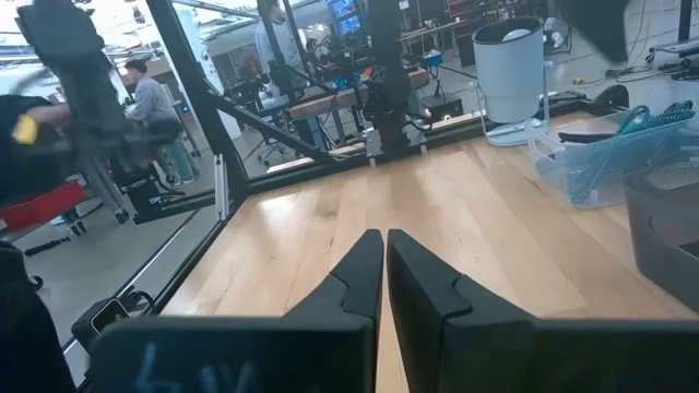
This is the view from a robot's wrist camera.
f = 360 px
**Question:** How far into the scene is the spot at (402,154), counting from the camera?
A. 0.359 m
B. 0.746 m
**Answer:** B

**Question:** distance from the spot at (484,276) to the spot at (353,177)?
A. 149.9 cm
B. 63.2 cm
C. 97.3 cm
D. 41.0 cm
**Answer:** D

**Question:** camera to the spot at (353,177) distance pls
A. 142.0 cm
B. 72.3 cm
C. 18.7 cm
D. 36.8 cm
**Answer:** B

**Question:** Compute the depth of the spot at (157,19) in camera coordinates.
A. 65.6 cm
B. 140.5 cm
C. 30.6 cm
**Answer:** A

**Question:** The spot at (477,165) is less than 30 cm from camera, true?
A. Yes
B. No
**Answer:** B

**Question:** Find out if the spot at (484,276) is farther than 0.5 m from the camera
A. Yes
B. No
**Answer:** B

